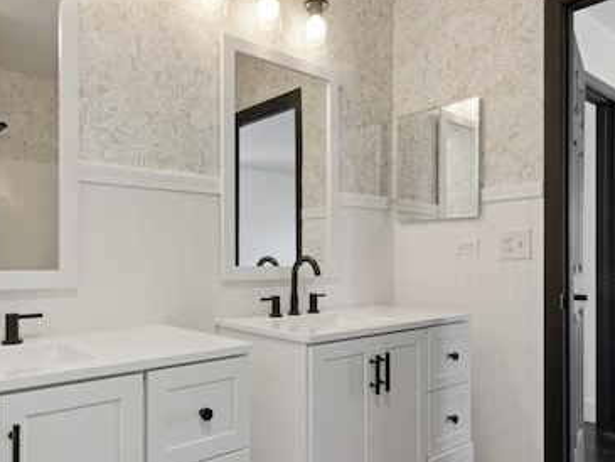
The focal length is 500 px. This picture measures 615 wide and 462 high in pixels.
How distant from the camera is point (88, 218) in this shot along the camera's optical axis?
1580 millimetres

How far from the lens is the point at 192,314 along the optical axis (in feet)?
6.01

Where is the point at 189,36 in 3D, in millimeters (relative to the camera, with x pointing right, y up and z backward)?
(-452, 723, -1890)

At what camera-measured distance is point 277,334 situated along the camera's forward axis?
63.7 inches

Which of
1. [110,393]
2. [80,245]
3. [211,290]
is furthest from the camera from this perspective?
[211,290]

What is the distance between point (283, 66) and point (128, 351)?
4.81 feet

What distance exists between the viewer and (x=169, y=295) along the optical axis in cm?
177

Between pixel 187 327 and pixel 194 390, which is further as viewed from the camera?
pixel 187 327

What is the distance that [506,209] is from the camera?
231 centimetres

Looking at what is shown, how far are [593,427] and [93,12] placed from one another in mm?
3742

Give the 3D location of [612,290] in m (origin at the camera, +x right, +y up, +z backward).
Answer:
(1.86, -0.39, -3.30)

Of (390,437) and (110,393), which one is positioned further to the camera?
(390,437)

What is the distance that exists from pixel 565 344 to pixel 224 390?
1507 millimetres

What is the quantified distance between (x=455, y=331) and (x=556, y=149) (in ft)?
2.73

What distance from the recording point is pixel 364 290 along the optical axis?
2543mm

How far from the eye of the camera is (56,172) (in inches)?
59.7

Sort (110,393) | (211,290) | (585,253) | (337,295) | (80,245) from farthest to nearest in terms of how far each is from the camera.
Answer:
(585,253) > (337,295) > (211,290) > (80,245) > (110,393)

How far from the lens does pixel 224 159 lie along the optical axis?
76.8 inches

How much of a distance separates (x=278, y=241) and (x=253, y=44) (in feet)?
2.69

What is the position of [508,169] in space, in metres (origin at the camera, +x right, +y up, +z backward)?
(0.86, 0.26, -2.32)

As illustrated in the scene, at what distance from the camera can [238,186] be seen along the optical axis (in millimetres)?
2008

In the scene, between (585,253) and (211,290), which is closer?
(211,290)

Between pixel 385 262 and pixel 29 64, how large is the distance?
185cm
